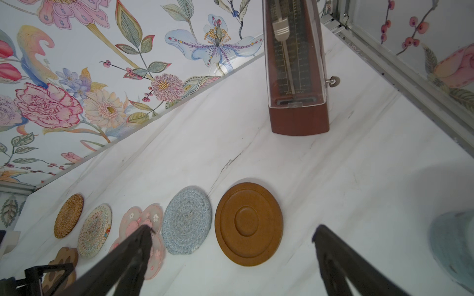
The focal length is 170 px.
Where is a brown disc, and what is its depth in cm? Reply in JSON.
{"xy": [249, 218], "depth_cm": 25.7}
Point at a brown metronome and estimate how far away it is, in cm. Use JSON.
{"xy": [297, 80], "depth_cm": 21.6}
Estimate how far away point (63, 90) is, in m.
0.420
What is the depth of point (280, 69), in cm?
20.9
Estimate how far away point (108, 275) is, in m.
0.064
